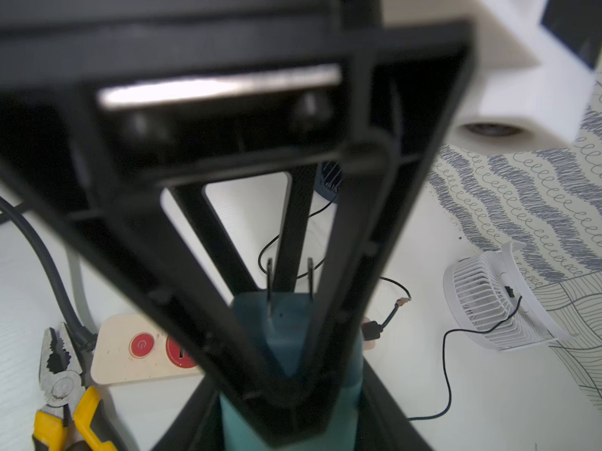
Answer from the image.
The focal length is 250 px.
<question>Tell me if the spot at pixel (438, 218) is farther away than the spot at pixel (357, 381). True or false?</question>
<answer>True.</answer>
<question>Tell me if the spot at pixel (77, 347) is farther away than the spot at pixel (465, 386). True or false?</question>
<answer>False.</answer>
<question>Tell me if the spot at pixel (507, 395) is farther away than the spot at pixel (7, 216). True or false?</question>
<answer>True.</answer>
